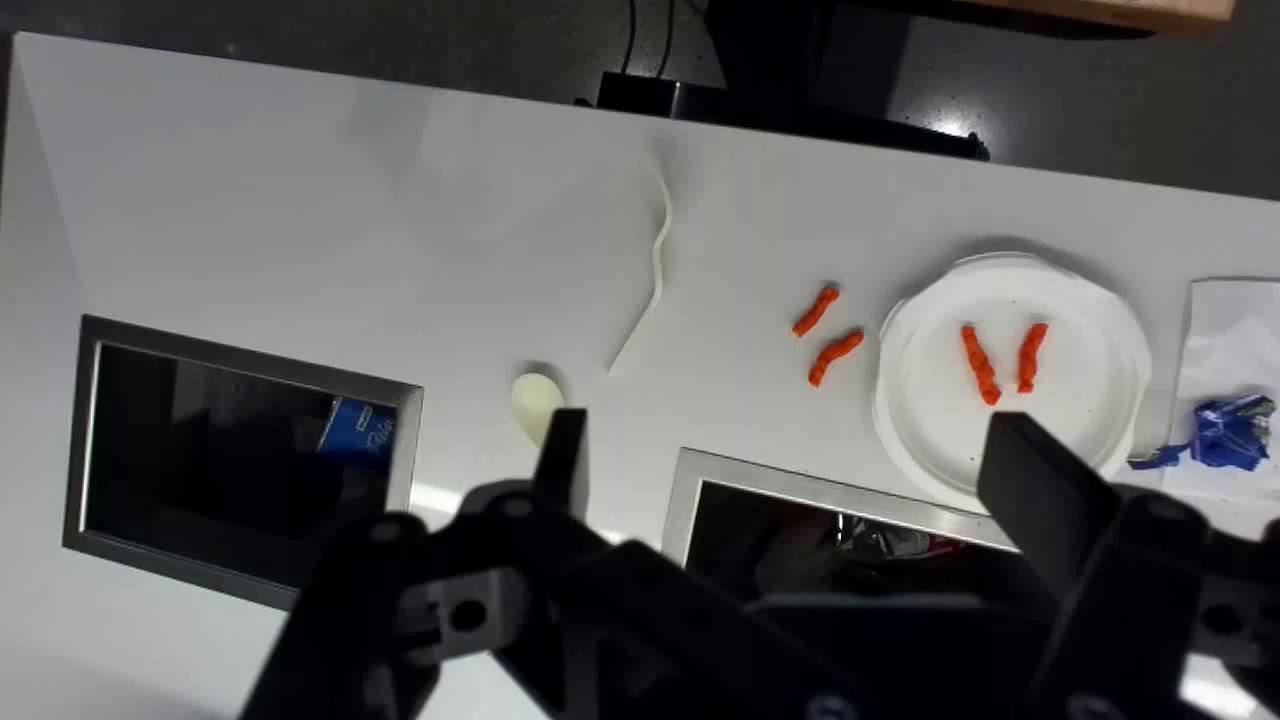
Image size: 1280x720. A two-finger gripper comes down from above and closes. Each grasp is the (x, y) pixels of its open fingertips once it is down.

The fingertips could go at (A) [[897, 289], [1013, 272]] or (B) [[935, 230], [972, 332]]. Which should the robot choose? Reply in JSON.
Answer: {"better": "B", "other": "finger_hits_object"}

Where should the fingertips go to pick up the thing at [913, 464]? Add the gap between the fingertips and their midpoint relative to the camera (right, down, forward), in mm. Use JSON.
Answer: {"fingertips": [[1031, 309], [1063, 246]], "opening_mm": 38, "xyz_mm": [226, -48, 413]}

